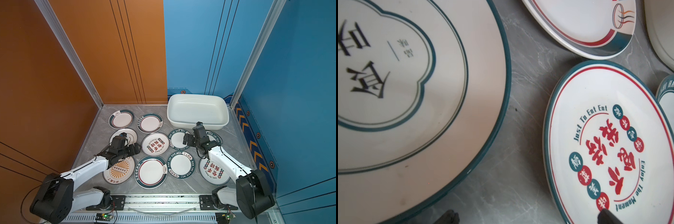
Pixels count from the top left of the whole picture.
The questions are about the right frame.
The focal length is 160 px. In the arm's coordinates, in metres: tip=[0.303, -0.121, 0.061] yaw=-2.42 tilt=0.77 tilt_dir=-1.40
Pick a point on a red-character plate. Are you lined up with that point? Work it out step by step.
Red-character plate: pixel (611, 157)
Going straight down, the gripper lands at: (500, 200)
Gap right in the picture: about 0.133 m
Gap up in the picture: about 0.033 m
Picture right, in the arm's axes = (cos(yaw), sin(yaw)) = (cos(-2.42), sin(-2.42)) = (-0.751, -0.661)
Picture up, in the arm's axes = (-sin(yaw), cos(yaw)) = (0.661, -0.751)
Move = gap right * picture right + gap up * picture up = 0.133 * (-0.751, -0.661) + 0.033 * (0.661, -0.751) = (-0.078, -0.113) m
Goal = tip + move = (0.303, -0.121) + (-0.078, -0.113) = (0.225, -0.234) m
Distance to move = sqrt((-0.078)^2 + (-0.113)^2) = 0.137 m
Lined up (within 0.02 m)? 0.137 >= 0.02, so no
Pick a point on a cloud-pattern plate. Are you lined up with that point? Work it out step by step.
Cloud-pattern plate: pixel (377, 85)
Going straight down, the gripper lands at: (500, 200)
Gap right in the picture: about -0.089 m
Gap up in the picture: about 0.081 m
Picture right, in the arm's axes = (cos(yaw), sin(yaw)) = (cos(-2.42), sin(-2.42)) = (-0.751, -0.661)
Picture up, in the arm's axes = (-sin(yaw), cos(yaw)) = (0.661, -0.751)
Move = gap right * picture right + gap up * picture up = -0.089 * (-0.751, -0.661) + 0.081 * (0.661, -0.751) = (0.120, -0.002) m
Goal = tip + move = (0.303, -0.121) + (0.120, -0.002) = (0.423, -0.123) m
Distance to move = sqrt(0.120^2 + (-0.002)^2) = 0.120 m
Lined up (within 0.02 m)? 0.120 >= 0.02, so no
